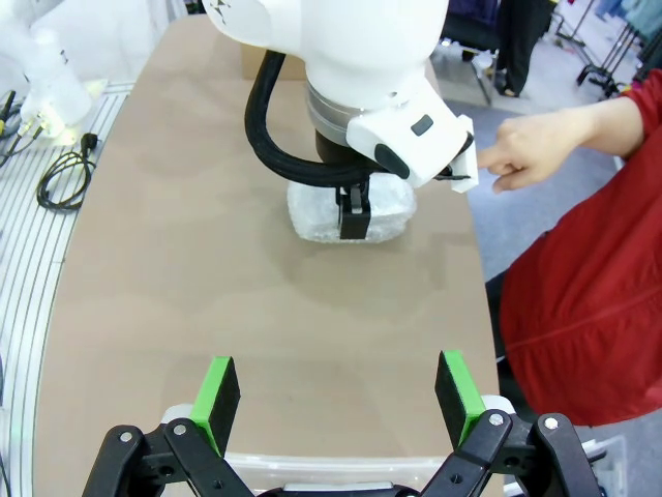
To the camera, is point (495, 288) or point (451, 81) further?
point (451, 81)

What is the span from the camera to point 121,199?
0.502 metres

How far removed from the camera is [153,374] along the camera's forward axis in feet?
1.311

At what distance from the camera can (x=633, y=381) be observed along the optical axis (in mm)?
355

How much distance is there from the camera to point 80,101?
2.315 ft

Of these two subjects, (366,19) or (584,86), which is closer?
(366,19)

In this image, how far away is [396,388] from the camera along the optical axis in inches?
16.58

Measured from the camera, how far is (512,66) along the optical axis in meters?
1.982

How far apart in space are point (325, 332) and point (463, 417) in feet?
1.147

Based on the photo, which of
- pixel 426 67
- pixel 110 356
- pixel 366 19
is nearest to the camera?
pixel 366 19

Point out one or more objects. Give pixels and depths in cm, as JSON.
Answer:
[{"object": "wrapped clock", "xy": [309, 223], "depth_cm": 42.6}]

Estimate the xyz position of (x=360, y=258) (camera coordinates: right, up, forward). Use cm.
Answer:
(3.8, -0.3, 49.3)

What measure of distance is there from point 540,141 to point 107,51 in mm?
1678

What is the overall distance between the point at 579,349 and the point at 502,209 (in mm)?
1388

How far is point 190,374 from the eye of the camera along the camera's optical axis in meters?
0.406

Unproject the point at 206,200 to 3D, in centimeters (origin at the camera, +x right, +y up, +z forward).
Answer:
(-17.8, 7.9, 51.2)

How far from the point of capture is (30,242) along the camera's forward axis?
59.5 centimetres

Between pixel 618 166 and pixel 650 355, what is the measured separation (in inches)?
95.21
